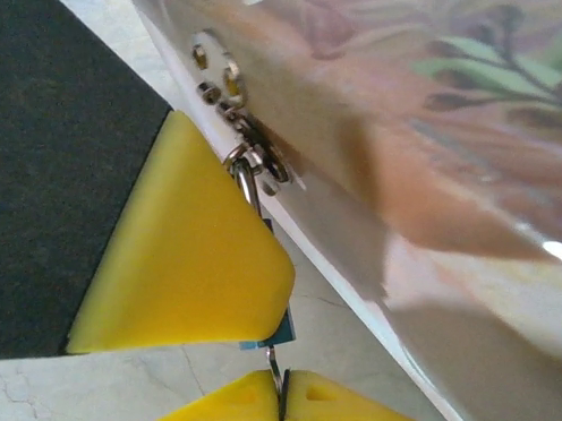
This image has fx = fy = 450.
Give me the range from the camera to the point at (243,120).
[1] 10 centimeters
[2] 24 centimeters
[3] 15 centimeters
[1]
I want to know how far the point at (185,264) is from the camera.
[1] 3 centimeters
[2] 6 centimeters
[2]
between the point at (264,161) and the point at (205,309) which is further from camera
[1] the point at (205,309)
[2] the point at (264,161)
[2]
